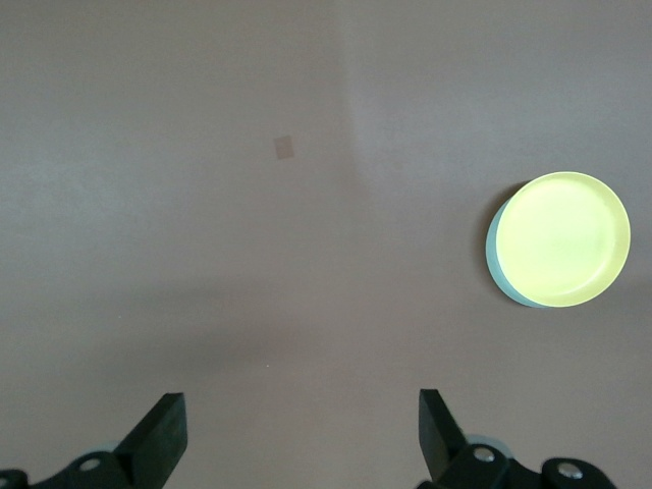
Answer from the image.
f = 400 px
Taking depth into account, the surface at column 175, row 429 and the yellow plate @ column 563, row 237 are 57.7 centimetres apart.
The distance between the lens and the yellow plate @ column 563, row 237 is 55.9 centimetres.
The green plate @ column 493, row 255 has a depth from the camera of 55.2 centimetres.
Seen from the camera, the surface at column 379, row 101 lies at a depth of 54.9 centimetres.
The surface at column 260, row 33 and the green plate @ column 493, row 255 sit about 44.6 centimetres from each other.
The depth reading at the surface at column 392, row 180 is 56.1 centimetres.
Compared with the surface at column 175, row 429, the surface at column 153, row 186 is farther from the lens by 41.8 centimetres.
